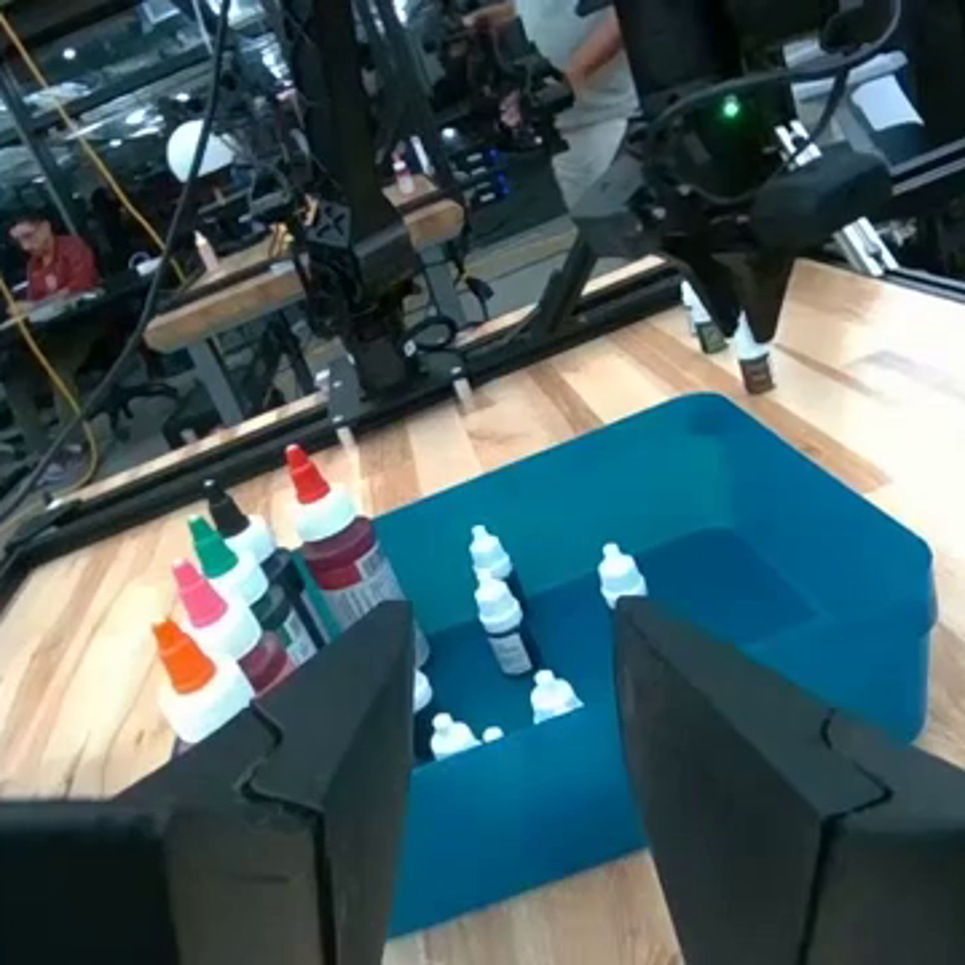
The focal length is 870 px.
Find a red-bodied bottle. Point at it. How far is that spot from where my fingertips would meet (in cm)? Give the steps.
Where the fingertips would meet: pixel (521, 642), depth ≈ 11.0 cm
Red-bodied bottle: pixel (355, 574), depth ≈ 38.8 cm
Forward = object depth - fingertip depth = 38.8 - 11.0 = 27.8 cm
Right of the fingertips ≈ -4.8 cm
Down from the fingertips ≈ 1.8 cm
Distance = √(forward² + right² + down²) = √(27.8² + (-4.8)² + 1.8²) = 28.3 cm
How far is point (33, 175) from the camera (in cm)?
342.8
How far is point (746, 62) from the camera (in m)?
0.44
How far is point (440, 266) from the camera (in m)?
0.80
